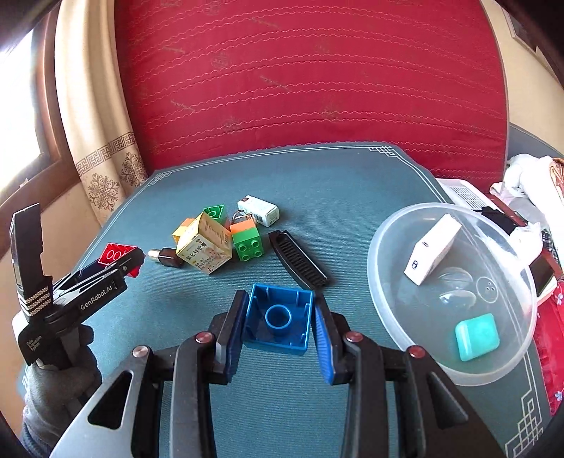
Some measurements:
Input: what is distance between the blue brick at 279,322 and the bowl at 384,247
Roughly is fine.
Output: About 15 centimetres.
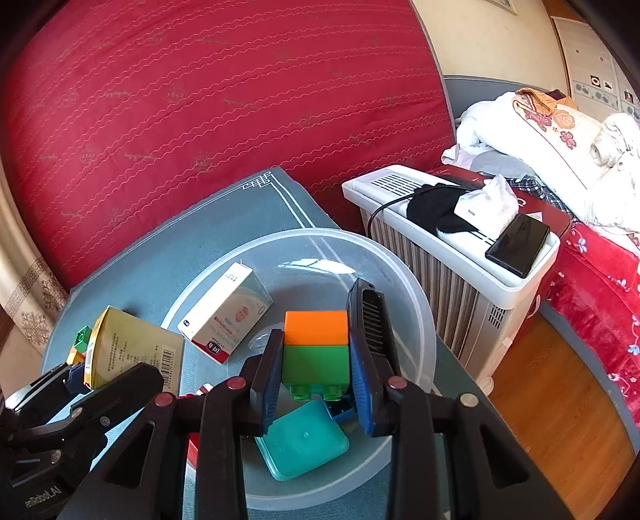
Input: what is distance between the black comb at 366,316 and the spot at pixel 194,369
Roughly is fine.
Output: About 16 centimetres.
